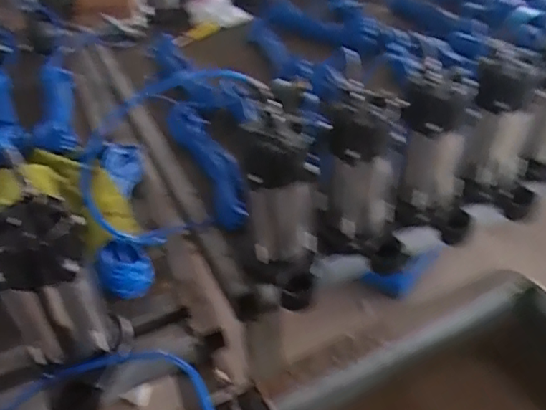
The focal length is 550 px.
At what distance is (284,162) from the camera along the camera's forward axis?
712 millimetres

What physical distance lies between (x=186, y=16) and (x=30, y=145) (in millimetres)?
741

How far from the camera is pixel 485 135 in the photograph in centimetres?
88.2

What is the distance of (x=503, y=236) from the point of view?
72.93 inches

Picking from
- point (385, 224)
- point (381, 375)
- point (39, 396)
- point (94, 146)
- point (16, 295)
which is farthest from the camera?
point (94, 146)

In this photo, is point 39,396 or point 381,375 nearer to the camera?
point 39,396

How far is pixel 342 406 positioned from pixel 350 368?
0.062 meters

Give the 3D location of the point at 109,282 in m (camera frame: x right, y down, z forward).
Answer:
(-0.226, 0.107, 0.760)

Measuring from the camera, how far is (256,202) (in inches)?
28.42

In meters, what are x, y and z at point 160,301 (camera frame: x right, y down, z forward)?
(-0.158, 0.136, 0.778)

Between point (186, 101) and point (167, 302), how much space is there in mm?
491

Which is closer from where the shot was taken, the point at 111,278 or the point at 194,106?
the point at 111,278

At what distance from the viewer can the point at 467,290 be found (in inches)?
31.19

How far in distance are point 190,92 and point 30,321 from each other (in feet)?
2.057

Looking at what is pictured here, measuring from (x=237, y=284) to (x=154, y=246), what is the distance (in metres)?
0.149

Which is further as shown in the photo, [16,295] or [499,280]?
[499,280]

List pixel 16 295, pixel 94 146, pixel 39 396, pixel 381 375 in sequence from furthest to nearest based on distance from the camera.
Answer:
pixel 94 146 → pixel 381 375 → pixel 39 396 → pixel 16 295

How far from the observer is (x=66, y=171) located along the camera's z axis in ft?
3.423

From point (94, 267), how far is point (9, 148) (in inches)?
17.38

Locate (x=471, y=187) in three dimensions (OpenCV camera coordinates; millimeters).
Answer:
(325, -29, 902)

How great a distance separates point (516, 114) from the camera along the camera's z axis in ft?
2.854

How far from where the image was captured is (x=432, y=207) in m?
0.873

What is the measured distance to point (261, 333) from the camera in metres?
1.039
